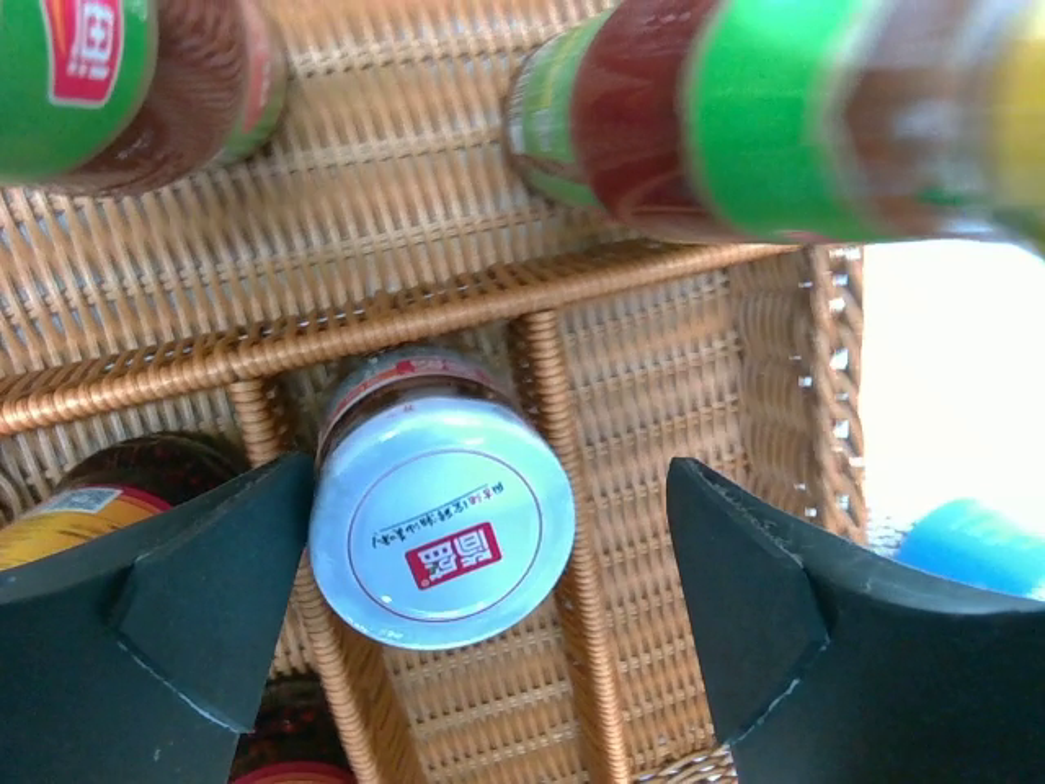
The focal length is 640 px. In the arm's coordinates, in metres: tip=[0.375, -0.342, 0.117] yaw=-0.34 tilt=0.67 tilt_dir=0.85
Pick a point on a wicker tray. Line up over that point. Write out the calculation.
Wicker tray: pixel (198, 302)
Spot straight below the gripper: (487, 470)
Gap right in the image ≈ -0.074 m
Gap up in the image ≈ 0.031 m
Image right, in the arm's axes = (cos(yaw), sin(yaw)) = (cos(-0.34), sin(-0.34)) = (0.943, -0.333)
Image up, in the arm's axes = (-sin(yaw), cos(yaw)) = (0.333, 0.943)
Move = gap right * image right + gap up * image up = -0.074 * (0.943, -0.333) + 0.031 * (0.333, 0.943) = (-0.059, 0.054) m
New position = tip + move = (0.375, -0.342) + (-0.059, 0.054) = (0.316, -0.288) m
Length of the move = sqrt((-0.059)^2 + 0.054^2) = 0.080 m
Lined up already (within 0.02 m)? 0.080 >= 0.02, so no
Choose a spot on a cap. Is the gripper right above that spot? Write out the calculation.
Cap: pixel (444, 521)
Spot straight below the gripper: (487, 470)
Gap right in the image ≈ -0.012 m
Gap up in the image ≈ -0.008 m
Image right, in the arm's axes = (cos(yaw), sin(yaw)) = (cos(-0.34), sin(-0.34)) = (0.943, -0.333)
Image up, in the arm's axes = (-sin(yaw), cos(yaw)) = (0.333, 0.943)
Move = gap right * image right + gap up * image up = -0.012 * (0.943, -0.333) + (-0.008) * (0.333, 0.943) = (-0.014, -0.004) m
New position = tip + move = (0.375, -0.342) + (-0.014, -0.004) = (0.361, -0.346) m
Length of the move = sqrt((-0.014)^2 + (-0.004)^2) = 0.015 m
Lined up (within 0.02 m)? 0.015 < 0.02, so yes
